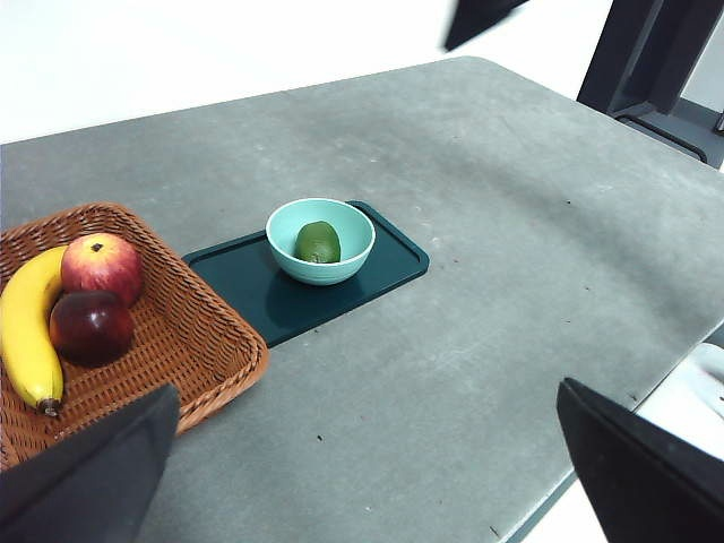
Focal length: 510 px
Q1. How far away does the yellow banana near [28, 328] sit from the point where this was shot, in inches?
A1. Estimated at 16.9 in.

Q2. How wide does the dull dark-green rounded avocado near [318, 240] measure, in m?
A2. 0.048 m or so.

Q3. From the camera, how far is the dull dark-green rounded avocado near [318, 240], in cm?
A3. Approximately 57.0 cm.

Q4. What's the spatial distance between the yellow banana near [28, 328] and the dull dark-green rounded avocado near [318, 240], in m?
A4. Close to 0.279 m.

